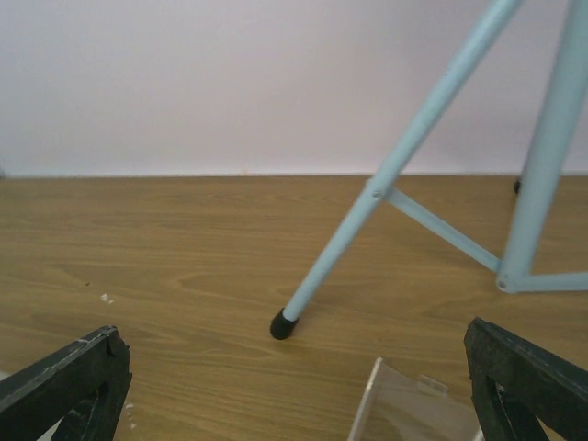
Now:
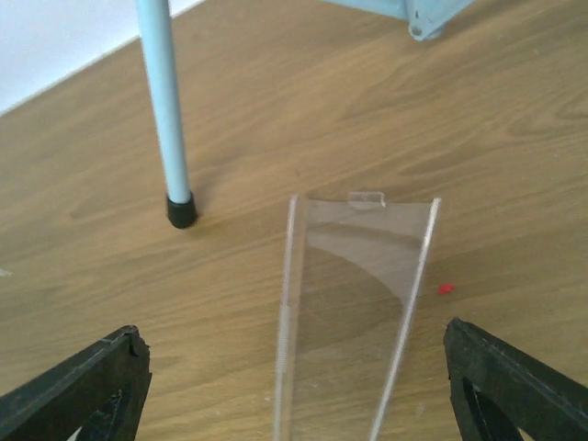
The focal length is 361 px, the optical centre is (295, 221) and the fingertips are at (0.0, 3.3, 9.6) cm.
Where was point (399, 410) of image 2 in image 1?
out of view
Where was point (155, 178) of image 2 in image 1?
[263, 287]
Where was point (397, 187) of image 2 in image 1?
[457, 387]
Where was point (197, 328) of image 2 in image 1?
[263, 425]
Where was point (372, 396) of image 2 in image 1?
out of view
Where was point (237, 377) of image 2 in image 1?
out of view
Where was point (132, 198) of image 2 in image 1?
[239, 294]
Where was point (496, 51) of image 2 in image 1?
[552, 321]
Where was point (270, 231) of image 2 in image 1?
[346, 374]
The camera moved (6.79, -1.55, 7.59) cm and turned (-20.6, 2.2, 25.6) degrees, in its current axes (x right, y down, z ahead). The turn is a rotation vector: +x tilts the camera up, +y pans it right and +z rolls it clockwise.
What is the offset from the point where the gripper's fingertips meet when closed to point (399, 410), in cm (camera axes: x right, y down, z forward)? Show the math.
In image 1: out of view, so can't triangulate
Depth: about 15.4 cm
Right of the camera = (x - centre x) * depth / focal length = (399 - 295) * 15.4 / 361 = 4.4 cm
Down from the camera = (y - centre y) * depth / focal length = (410 - 221) * 15.4 / 361 = 8.1 cm
From the fingertips = (right, down, depth) - fingertips = (4.4, 8.1, 15.4) - (0.0, 3.3, 9.6) = (4.4, 4.8, 5.8) cm
Between the fingers? no
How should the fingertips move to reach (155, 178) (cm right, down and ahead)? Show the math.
In image 1: (263, 287)
Lens distortion: small
With the camera's turn undone = (263, 287) rotated by (20.6, -2.2, -25.6) degrees = (252, 171)
Shift in x = 252 - 155 = 97 px
Pixels from centre = 252 - 295 = -43 px
Depth = (focal length * move right - pixels from centre * move ahead) / shift = (361 * 6.79 - (-43) * 7.59) / 97 = (2451.19 - (-326.37)) / 97 = 2777.56 / 97 = 28.6 cm
Right of the camera = (x - centre x) * depth / focal length = (155 - 295) * 28.6 / 361 = -11.1 cm
Down from the camera = (y - centre y) * depth / focal length = (178 - 221) * 28.6 / 361 = -3.4 cm
From the fingertips = (right, down, depth) - fingertips = (-11.1, -3.4, 28.6) - (0.0, 3.3, 9.6) = (-11.1, -6.7, 19.0) cm
Between the fingers? no
